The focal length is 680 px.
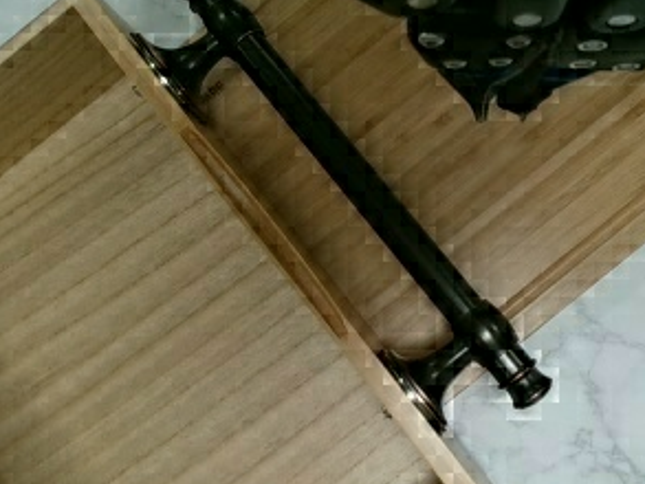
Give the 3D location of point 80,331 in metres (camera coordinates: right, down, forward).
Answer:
(-0.156, 0.058, 0.452)

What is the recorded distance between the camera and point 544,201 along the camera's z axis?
0.421 meters

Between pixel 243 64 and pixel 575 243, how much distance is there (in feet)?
0.758

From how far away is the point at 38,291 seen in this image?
45.9cm

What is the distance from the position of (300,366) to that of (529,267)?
0.156m

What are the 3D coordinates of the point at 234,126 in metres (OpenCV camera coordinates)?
(-0.058, -0.077, 0.457)

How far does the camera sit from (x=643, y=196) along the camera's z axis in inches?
16.25

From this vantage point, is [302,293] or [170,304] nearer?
[302,293]

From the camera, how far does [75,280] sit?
0.456m

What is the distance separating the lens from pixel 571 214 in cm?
41.8

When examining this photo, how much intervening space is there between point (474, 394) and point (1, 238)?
12.87 inches

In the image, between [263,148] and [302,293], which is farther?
[263,148]

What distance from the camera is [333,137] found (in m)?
0.386

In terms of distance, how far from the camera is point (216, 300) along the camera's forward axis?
44.0cm

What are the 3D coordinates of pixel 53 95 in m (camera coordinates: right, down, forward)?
(-0.169, -0.092, 0.441)

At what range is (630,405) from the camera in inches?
16.29

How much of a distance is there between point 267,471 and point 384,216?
177 mm

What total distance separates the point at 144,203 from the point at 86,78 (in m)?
0.087

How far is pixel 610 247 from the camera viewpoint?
412 mm

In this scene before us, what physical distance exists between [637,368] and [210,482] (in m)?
0.275
